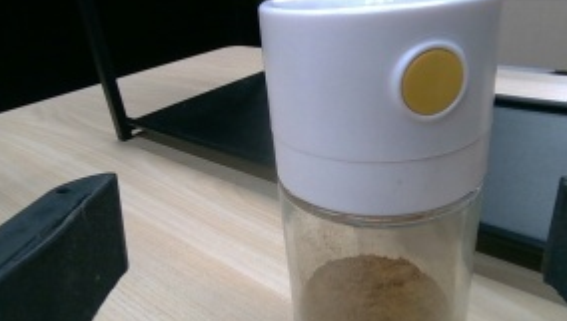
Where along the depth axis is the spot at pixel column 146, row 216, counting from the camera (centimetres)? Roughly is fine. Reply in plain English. Somewhere near 28 cm.
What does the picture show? A clear container with a white top and brown powder inside stands on a light wood-look table, with black gripper fingers at the edges and a dark frame behind it.
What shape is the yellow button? It's round.
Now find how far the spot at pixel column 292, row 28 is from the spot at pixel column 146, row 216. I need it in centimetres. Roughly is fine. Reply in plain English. My estimate is 21 cm.
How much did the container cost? The photo doesn't show its price, so I can't tell.
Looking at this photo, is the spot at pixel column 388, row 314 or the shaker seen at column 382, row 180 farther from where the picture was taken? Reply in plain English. The spot at pixel column 388, row 314, I'd say.
